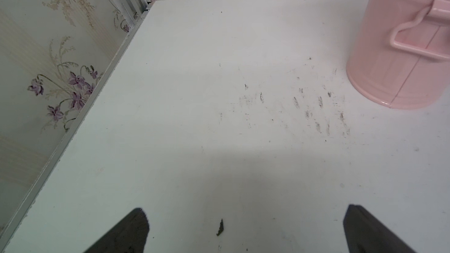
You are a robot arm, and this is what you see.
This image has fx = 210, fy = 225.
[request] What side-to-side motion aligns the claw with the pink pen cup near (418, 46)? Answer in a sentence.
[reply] Relative to the jaws, the side-to-side position of the pink pen cup near (418, 46) is 0.123 m right.
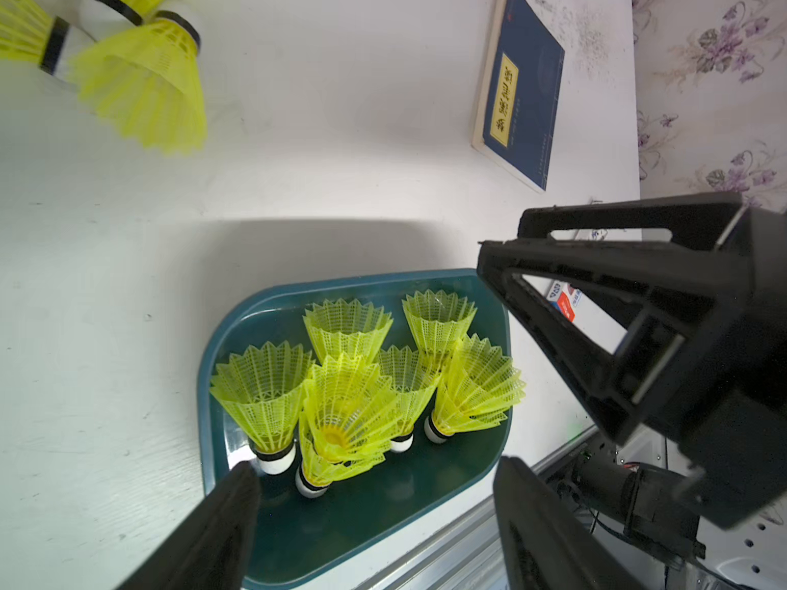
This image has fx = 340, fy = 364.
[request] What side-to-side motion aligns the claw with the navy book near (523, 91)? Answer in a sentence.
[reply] Relative to the jaws, the side-to-side position of the navy book near (523, 91) is 0.165 m right.
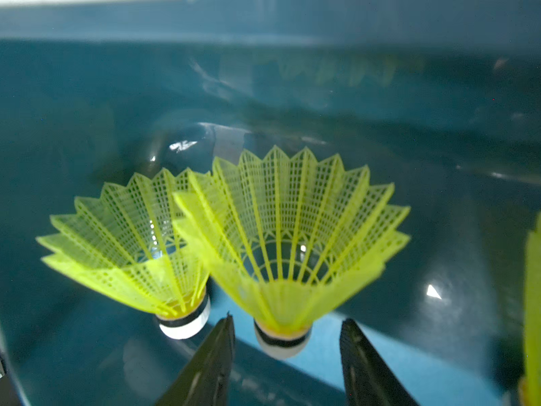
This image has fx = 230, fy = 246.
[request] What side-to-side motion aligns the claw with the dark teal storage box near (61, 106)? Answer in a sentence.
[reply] Relative to the jaws, the side-to-side position of the dark teal storage box near (61, 106) is 0.075 m left.
